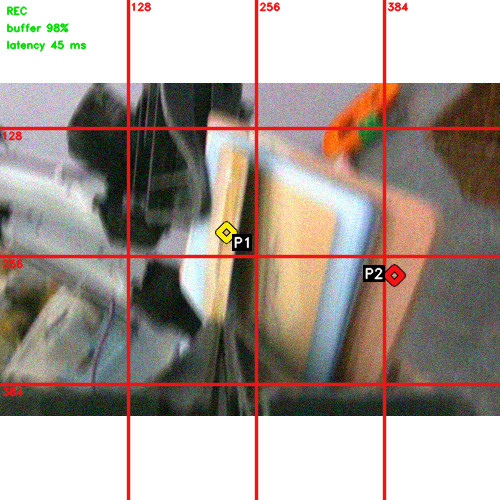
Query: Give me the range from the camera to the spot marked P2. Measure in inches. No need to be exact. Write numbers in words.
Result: three inches
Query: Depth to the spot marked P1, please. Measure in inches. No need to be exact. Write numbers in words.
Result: five inches
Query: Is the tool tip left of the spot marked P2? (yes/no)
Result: yes
